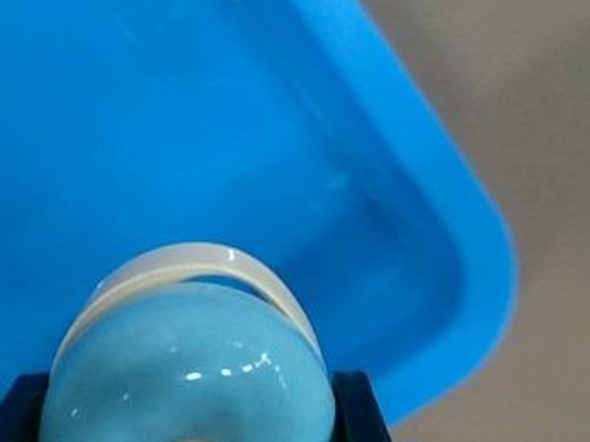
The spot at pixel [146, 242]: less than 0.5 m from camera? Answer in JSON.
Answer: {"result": true}
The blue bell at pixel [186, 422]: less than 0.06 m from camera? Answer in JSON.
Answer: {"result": false}
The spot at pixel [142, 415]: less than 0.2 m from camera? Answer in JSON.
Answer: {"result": true}
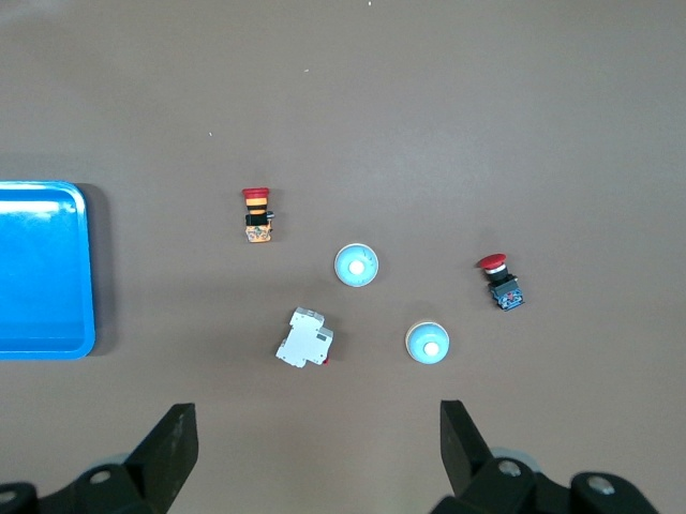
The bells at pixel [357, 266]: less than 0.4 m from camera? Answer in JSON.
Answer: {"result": false}
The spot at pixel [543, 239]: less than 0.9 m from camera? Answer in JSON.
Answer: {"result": true}
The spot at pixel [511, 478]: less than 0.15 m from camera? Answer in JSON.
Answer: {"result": true}
